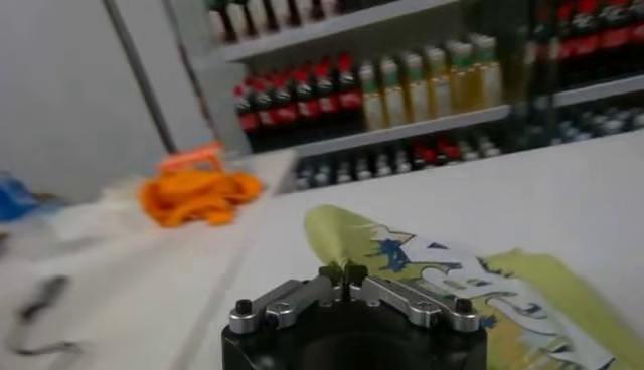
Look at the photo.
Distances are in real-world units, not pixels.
Quick check: how far is the point at (440, 211) from the point at (415, 30)? Roughly is fine. Don't use digits. Answer: one hundred centimetres
What's the z-distance of the point at (529, 144) from the camera? Roughly is fine. Don't use digits. Answer: ninety-six centimetres
i need the depth for the point at (440, 211)
Roughly is fine. Don't use digits. Answer: forty-eight centimetres
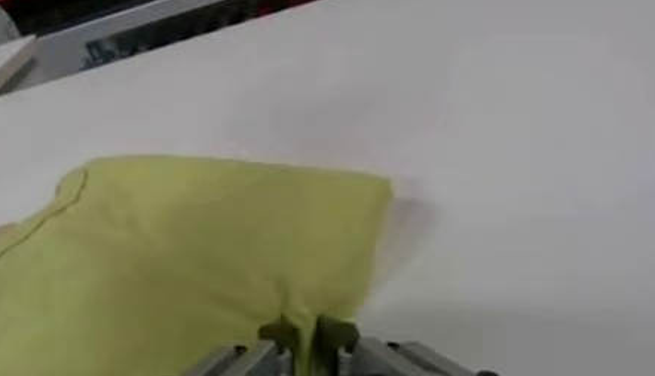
Quick check: how far is the folded lime-green cotton T-shirt at (152, 283) from the point at (434, 266)? Roughly is fine. Don't use digits. Answer: sixteen centimetres
What's the z-distance of the folded lime-green cotton T-shirt at (152, 283) from the camera? Roughly is fine. Don't use digits. Answer: twenty-seven centimetres
i need the depth for the point at (588, 358)
Roughly is fine. Don't use digits. Answer: nineteen centimetres
